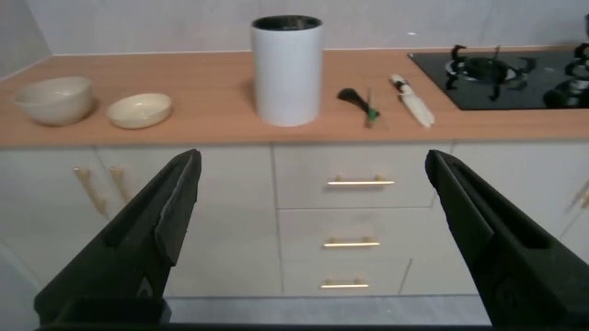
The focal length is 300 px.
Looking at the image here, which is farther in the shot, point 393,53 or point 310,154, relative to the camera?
point 393,53

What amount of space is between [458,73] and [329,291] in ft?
2.518

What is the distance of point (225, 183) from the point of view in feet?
2.286

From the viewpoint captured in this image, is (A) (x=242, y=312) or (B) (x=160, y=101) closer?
(B) (x=160, y=101)

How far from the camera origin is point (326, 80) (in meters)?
0.810

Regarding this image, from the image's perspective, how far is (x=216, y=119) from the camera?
0.641 metres

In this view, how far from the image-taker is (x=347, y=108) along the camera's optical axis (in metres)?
0.670

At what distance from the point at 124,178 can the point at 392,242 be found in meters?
0.698

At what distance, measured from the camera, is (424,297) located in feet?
3.498

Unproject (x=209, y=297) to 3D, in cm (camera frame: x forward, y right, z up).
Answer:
(110.5, -31.3, -48.7)

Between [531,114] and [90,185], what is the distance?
1.018 metres

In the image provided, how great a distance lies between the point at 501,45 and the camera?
1.043 metres

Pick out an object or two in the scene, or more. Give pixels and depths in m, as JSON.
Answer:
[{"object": "holder", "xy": [287, 68], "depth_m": 0.541}, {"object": "knife", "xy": [411, 99], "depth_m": 0.683}]

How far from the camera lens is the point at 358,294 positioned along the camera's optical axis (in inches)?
39.47

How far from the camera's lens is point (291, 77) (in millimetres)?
552

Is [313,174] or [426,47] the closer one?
[313,174]

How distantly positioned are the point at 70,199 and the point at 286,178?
546 millimetres

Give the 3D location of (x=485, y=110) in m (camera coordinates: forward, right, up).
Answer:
(0.676, 0.429, 0.123)
